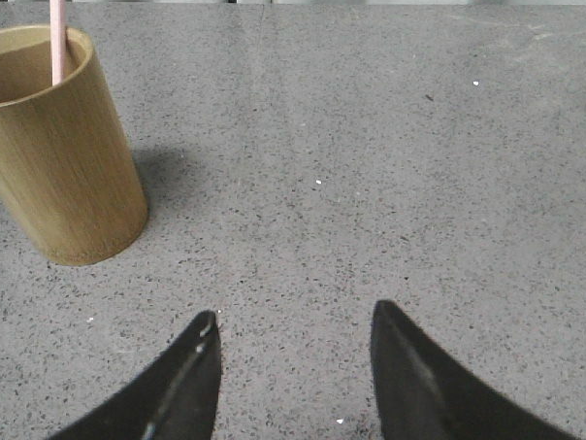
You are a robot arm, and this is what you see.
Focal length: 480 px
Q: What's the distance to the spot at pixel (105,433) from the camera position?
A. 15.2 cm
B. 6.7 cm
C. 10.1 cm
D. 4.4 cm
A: B.
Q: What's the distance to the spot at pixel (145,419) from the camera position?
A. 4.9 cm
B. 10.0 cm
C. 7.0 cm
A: C.
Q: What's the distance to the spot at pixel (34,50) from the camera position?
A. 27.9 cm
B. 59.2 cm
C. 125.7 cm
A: A.
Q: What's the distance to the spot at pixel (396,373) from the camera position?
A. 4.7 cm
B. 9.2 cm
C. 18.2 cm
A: B.
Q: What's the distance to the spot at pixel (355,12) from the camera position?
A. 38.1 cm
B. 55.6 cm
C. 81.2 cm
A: B.
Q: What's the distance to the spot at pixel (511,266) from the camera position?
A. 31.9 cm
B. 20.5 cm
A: A.
